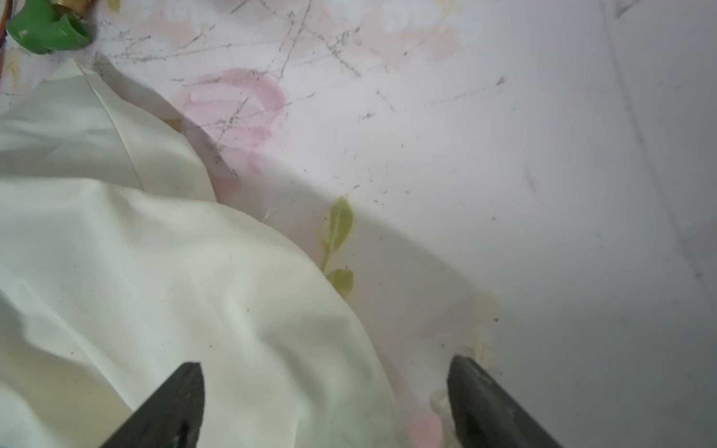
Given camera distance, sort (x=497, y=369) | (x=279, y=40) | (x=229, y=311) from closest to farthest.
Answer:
(x=229, y=311) < (x=497, y=369) < (x=279, y=40)

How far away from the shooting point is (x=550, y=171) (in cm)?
14.6

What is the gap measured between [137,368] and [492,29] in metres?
0.21

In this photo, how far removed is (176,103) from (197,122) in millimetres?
22

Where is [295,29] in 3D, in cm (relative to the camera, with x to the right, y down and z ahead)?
(-3.7, -10.5, 17.6)

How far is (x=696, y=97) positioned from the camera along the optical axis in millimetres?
136

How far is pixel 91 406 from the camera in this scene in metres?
0.14

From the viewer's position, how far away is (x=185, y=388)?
0.08 m

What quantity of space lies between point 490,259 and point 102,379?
0.589 ft

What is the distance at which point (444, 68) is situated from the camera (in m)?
0.16

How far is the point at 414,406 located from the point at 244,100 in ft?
0.57

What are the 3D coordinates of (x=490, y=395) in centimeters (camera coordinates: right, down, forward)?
(3.2, 3.9, 8.6)

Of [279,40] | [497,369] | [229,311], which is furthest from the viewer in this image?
[279,40]

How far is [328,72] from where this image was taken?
170 mm

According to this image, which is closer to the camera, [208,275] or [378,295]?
[208,275]

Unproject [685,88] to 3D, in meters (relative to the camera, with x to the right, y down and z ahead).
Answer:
(0.127, -0.050, 0.137)

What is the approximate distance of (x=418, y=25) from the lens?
0.527 feet

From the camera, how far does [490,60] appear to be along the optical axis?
0.15 meters

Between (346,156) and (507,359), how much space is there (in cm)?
11.0

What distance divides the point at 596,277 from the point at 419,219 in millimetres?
70

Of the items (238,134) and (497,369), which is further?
(238,134)

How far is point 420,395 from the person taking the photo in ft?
0.50
